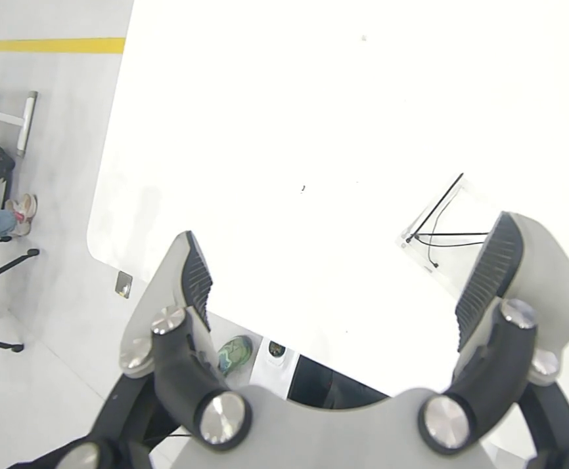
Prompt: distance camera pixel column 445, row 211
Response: 28.8 centimetres or so.

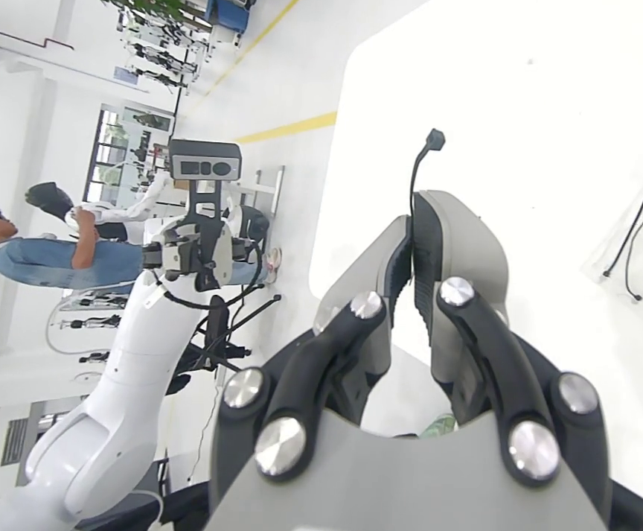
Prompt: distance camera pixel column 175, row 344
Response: 54.6 centimetres or so.

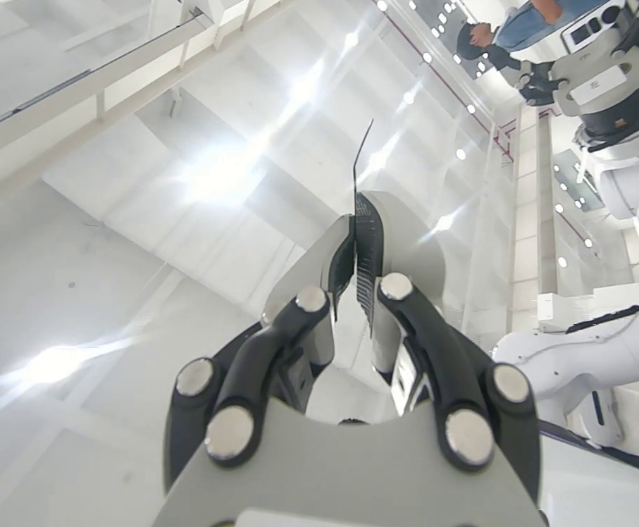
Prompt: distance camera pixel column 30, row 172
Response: 373.1 centimetres or so.

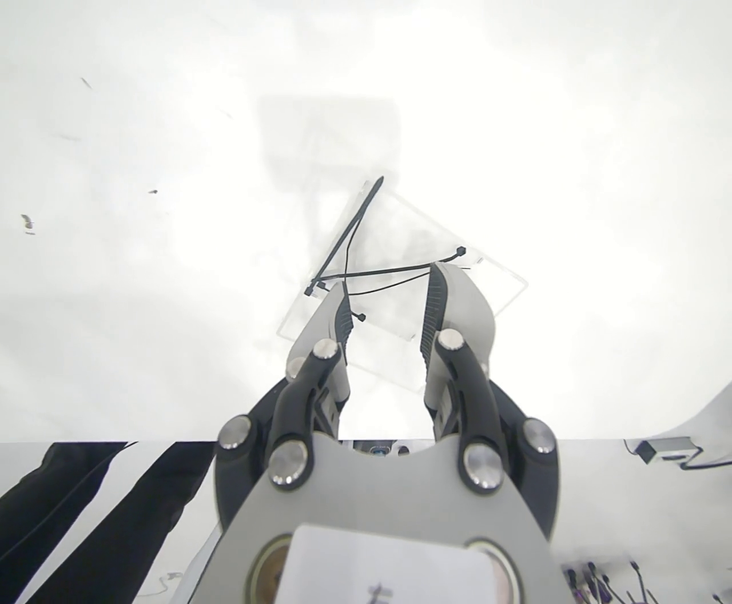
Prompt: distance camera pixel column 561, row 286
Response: 17.4 centimetres or so.

